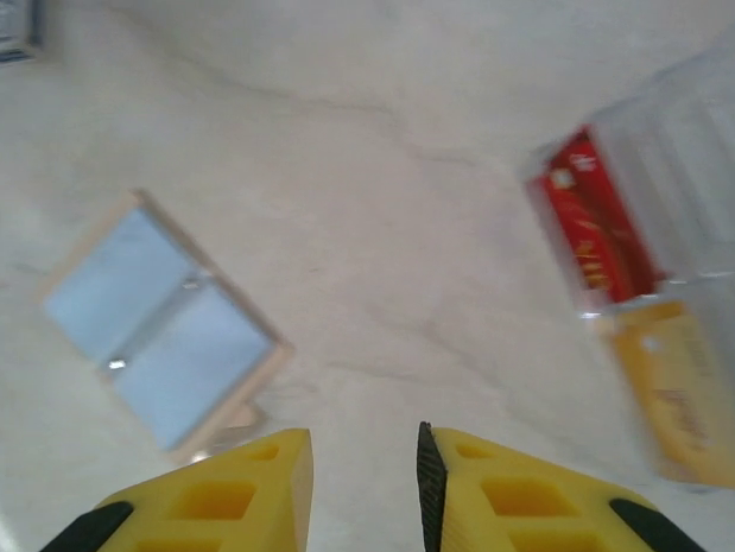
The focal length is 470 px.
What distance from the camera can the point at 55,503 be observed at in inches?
11.84

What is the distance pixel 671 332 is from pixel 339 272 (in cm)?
18.4

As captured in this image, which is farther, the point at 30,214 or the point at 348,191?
the point at 30,214

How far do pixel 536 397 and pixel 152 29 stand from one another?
1.199ft

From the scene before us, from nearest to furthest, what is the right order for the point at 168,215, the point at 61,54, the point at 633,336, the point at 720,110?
the point at 720,110 → the point at 633,336 → the point at 168,215 → the point at 61,54

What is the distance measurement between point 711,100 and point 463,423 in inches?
8.26

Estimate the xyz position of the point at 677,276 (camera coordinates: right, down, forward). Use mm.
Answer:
(148, 0, 224)

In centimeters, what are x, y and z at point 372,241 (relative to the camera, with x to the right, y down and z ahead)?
(0.3, -2.2, 29.9)

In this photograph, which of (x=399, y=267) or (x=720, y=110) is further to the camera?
(x=399, y=267)

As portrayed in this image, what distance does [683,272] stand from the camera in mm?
223

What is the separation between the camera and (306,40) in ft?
1.055

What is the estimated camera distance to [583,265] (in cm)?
26.7

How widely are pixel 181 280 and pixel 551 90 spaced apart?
269 millimetres

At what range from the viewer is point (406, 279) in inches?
11.57

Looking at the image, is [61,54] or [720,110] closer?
[720,110]

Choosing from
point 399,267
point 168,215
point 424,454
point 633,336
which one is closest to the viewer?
point 424,454

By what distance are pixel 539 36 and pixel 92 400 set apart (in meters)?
0.382

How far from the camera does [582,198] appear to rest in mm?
254

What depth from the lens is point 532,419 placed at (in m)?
0.276

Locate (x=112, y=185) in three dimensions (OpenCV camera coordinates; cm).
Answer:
(-18.0, -6.4, 32.4)

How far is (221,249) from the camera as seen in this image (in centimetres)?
31.0

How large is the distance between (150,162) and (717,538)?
0.417 m

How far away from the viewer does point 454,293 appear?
0.950 ft
